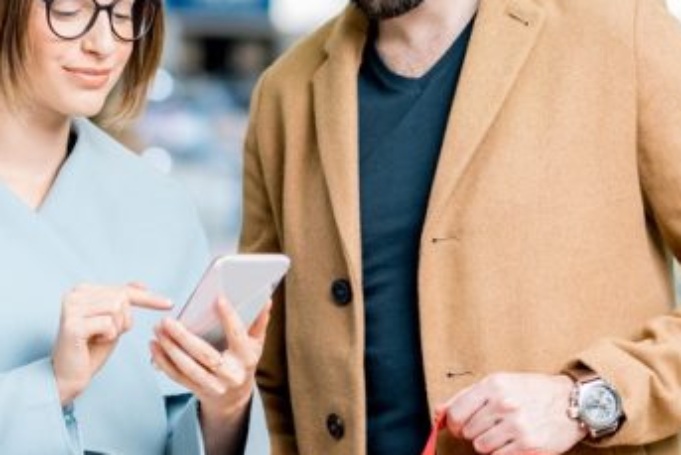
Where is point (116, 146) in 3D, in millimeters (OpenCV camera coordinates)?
(-246, -89, 2233)

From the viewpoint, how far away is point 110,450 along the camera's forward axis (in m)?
2.11

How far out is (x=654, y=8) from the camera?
2.37 meters

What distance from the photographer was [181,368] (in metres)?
2.00

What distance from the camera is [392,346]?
7.76 feet

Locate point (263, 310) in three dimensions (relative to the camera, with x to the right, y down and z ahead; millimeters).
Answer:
(-79, 85, 2064)

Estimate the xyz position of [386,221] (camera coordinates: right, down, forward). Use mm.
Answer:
(54, -7, 2379)

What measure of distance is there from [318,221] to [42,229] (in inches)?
17.6

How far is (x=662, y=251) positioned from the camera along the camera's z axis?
242 centimetres

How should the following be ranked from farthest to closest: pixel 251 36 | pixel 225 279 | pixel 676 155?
pixel 251 36
pixel 676 155
pixel 225 279

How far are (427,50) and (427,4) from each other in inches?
2.3

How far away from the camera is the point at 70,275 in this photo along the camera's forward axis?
2.10 m

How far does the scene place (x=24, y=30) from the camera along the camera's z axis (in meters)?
2.09

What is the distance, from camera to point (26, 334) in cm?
206

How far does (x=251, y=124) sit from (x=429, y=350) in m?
0.46

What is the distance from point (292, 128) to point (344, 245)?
0.68 feet

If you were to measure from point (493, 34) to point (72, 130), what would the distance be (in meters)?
0.49

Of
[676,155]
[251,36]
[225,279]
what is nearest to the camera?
[225,279]

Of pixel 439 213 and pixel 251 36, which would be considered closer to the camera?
pixel 439 213

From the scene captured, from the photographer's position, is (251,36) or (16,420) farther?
(251,36)

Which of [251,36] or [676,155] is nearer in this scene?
[676,155]

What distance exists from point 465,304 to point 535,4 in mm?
364

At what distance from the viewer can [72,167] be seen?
7.06ft
